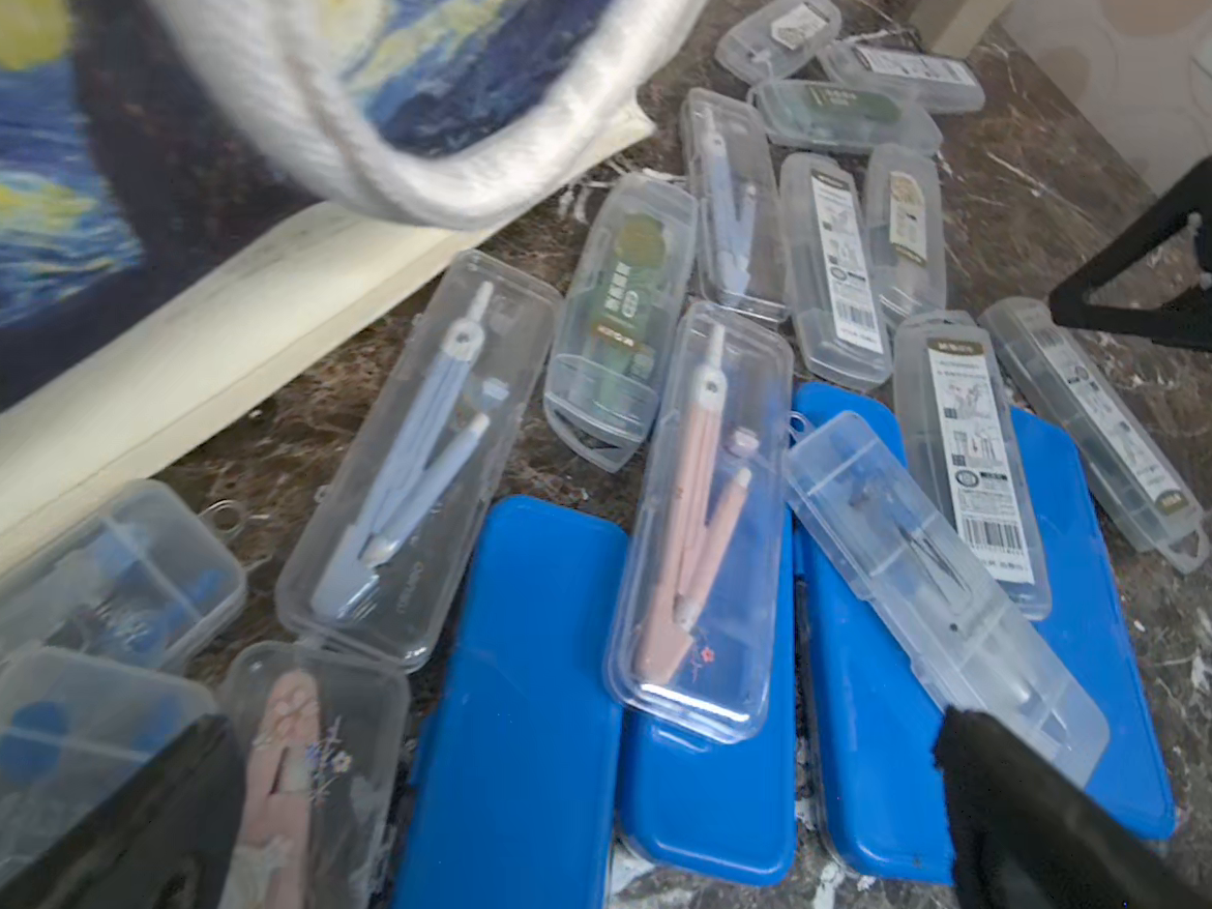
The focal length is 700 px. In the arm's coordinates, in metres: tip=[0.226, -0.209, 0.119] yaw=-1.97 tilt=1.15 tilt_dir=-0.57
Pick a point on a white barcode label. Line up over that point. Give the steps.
White barcode label: at (854, 312)
Where the gripper would land: (451, 823)
Gap right in the image ≈ 0.164 m
Gap up in the image ≈ 0.193 m
Image right, in the arm's axes = (cos(yaw), sin(yaw)) = (cos(-1.97), sin(-1.97)) = (-0.389, -0.921)
Image up, in the arm's axes = (-sin(yaw), cos(yaw)) = (0.921, -0.389)
Move = gap right × image right + gap up × image up = 0.164 × (-0.389, -0.921) + 0.193 × (0.921, -0.389) = (0.114, -0.226) m
Goal = tip + move = (0.226, -0.209) + (0.114, -0.226) = (0.340, -0.435) m
Distance to move = √(0.114² + (-0.226)²) = 0.253 m
Lined up to begin with (within 0.02 m)? 0.253 ≥ 0.02, so no
